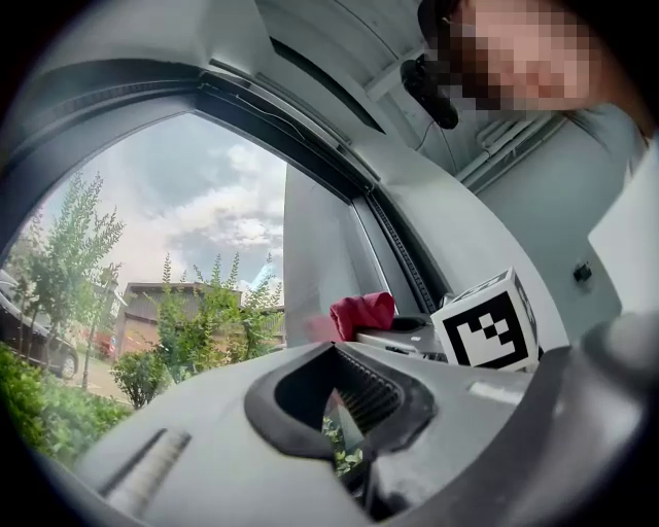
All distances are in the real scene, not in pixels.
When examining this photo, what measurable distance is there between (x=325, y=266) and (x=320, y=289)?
12.0 centimetres

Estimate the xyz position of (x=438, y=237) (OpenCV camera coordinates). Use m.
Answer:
(0.319, -0.080, 0.405)

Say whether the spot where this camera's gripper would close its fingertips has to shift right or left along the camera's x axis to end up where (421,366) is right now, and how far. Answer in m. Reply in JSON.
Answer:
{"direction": "right", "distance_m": 0.037}

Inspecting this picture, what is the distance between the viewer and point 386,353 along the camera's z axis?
85 mm

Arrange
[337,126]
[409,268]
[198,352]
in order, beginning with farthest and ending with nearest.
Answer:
[198,352] > [337,126] > [409,268]

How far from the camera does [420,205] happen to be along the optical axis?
46.9cm

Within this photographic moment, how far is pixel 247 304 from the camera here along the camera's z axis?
6.627ft

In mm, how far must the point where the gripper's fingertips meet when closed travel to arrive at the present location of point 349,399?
46

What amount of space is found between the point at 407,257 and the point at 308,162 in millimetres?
437

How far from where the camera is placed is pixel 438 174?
43.6 cm

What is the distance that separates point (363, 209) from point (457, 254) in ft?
1.139

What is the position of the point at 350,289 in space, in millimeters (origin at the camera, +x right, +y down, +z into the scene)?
(75, 98, 578)

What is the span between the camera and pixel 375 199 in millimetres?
550

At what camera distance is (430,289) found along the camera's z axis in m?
0.347

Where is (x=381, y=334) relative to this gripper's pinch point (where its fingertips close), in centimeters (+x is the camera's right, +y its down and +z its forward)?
(5.0, 2.7, 5.5)

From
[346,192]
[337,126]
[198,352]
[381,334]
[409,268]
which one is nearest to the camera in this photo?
[381,334]

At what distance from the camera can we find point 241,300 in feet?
6.581

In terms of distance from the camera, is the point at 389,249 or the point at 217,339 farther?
the point at 217,339

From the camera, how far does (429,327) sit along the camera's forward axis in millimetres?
143

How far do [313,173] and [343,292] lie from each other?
46.8cm

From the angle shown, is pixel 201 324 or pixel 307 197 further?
pixel 201 324

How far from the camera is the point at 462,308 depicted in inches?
3.45

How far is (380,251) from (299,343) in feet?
2.206

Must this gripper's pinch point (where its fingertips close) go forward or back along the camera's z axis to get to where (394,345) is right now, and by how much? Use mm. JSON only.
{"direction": "forward", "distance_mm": 25}

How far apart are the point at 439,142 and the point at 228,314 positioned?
3.384m

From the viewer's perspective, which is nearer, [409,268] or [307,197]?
[409,268]

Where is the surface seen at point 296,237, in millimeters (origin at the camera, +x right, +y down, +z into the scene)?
(-270, -208, 1181)
